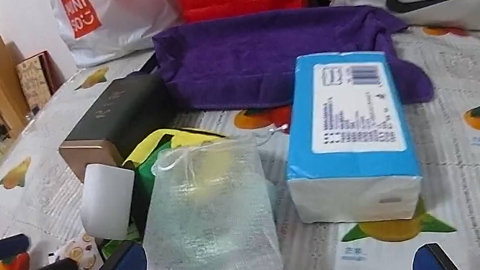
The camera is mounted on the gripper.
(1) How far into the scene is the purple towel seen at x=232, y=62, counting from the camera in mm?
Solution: Around 433mm
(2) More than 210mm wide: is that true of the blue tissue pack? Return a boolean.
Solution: False
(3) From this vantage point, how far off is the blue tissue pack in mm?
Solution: Around 204mm
